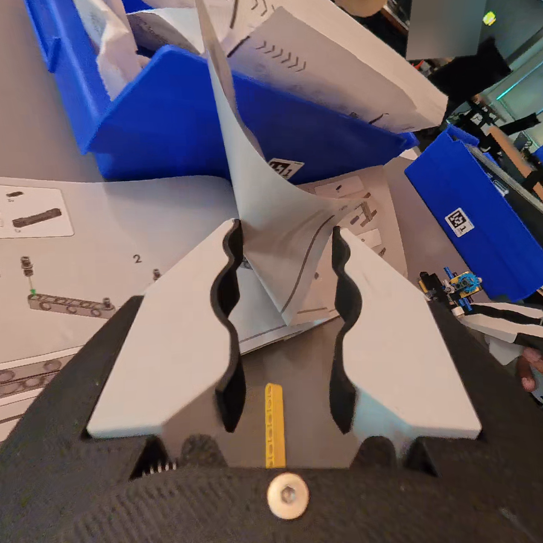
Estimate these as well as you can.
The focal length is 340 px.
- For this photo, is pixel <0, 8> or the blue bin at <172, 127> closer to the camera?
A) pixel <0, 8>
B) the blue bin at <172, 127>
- B) the blue bin at <172, 127>
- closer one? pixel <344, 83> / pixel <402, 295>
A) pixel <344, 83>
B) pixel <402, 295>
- B) pixel <402, 295>
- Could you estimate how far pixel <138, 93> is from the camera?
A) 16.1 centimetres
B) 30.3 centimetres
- A) 16.1 centimetres
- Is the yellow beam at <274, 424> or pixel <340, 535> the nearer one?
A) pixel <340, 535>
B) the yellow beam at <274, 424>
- A) pixel <340, 535>
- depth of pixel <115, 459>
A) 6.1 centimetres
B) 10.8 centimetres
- A) 6.1 centimetres
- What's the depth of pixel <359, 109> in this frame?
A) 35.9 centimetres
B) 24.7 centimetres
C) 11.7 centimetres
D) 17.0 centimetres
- B) 24.7 centimetres
